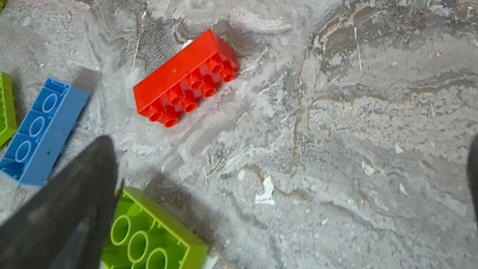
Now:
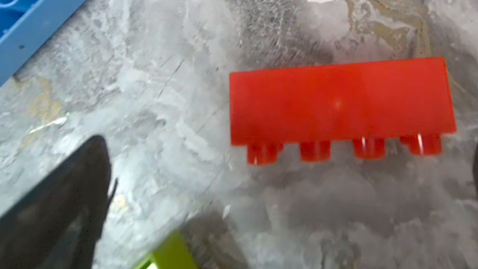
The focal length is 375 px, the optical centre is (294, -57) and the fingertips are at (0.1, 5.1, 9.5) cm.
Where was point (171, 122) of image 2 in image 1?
[130, 148]
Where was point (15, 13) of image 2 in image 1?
[41, 134]
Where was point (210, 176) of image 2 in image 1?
[152, 159]
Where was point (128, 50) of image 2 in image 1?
[103, 130]
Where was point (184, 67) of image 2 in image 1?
[130, 119]
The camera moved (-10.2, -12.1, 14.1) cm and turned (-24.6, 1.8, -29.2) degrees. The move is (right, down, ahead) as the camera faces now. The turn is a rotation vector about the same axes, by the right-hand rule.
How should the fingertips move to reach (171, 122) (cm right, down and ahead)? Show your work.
Match in image 1: (130, 148)
Lens distortion: small
Without the rotation = (130, 148) rotated by (24.6, -1.8, 29.2) degrees = (94, -120)
Parallax in y = -120 - 122 = -242 px
Pixels from centre = -120 - (-57) = -63 px
Depth = (focal length × move down - pixels from centre × move ahead) / parallax = (375 × (-12.1) - (-63) × 14.1) / (-242) = (-4537.5 - (-888.3)) / (-242) = -3649.2 / (-242) = 15.1 cm
Right of the camera ≈ -4.9 cm
Down from the camera ≈ 6.7 cm
Offset = (right, down, depth) - fingertips = (-4.9, 6.7, 15.1) - (0.1, 5.1, 9.5) = (-5.0, 1.6, 5.6) cm
Between the fingers? no
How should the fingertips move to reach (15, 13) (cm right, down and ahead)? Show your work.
Match in image 1: (41, 134)
Lens distortion: small, but non-square pixels can throw off triangulation
Depth by eye ≈ 15.2 cm
Right of the camera = (x - centre x) × depth / focal length = (15 - 294) × 15.2 / 375 = -11.3 cm
Down from the camera = (y - centre y) × depth / focal length = (13 - (-57)) × 15.2 / 375 = 2.8 cm
Offset = (right, down, depth) - fingertips = (-11.3, 2.8, 15.2) - (0.1, 5.1, 9.5) = (-11.4, -2.3, 5.7) cm
Between the fingers? no
